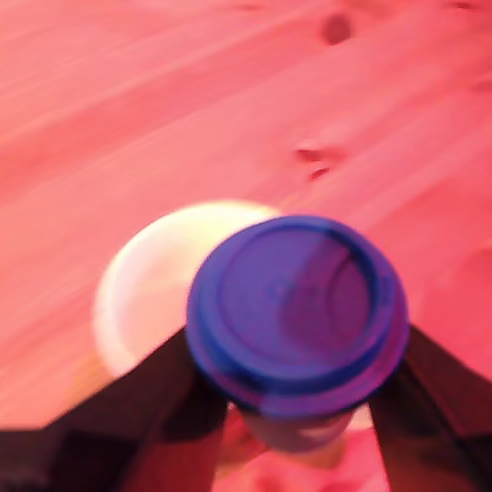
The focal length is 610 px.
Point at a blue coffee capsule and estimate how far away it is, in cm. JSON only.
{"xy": [296, 312], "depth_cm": 9.0}
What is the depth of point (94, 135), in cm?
37.6
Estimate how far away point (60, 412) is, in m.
0.26
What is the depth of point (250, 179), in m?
0.36
